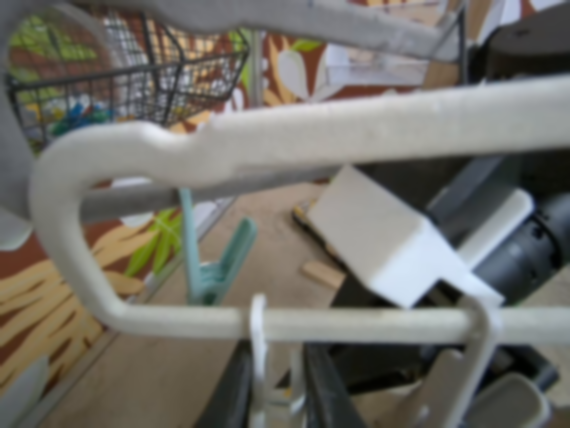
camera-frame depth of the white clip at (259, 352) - 74 mm
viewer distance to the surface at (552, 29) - 92 mm
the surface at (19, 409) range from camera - 281 mm
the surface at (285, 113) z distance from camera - 49 mm
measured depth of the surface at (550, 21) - 95 mm
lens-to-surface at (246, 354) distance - 78 mm
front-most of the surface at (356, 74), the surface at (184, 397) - The surface at (184, 397)
